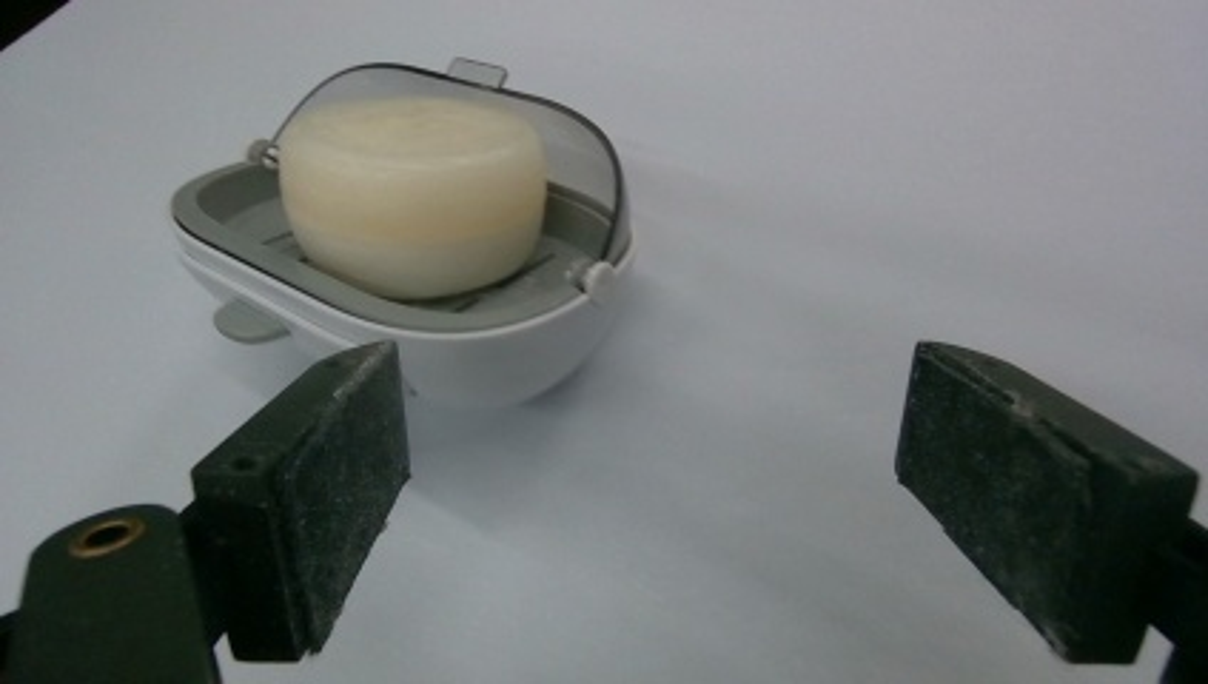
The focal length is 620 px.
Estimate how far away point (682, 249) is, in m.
0.201
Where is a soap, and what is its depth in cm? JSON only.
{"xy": [414, 172], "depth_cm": 14.1}
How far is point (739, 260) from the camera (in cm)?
19.5
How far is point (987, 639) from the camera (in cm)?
13.2
